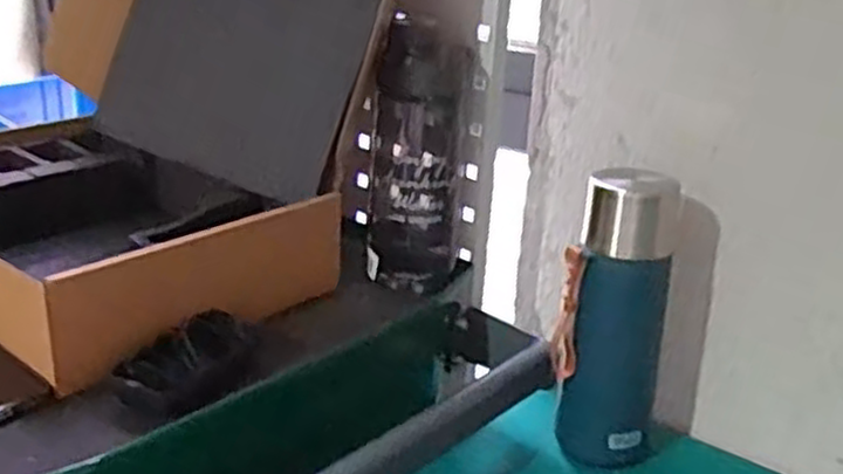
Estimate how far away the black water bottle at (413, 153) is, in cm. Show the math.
Edge pixels: (425, 23), (408, 289)
Real size: about 21.7 cm
Apparent size = sqrt((425 - 408)^2 + (289 - 23)^2) = 267 px
Focal length: about 870 px
Depth = focal length * real size / apparent size = 870 * 21.7 / 267 = 70.7 cm
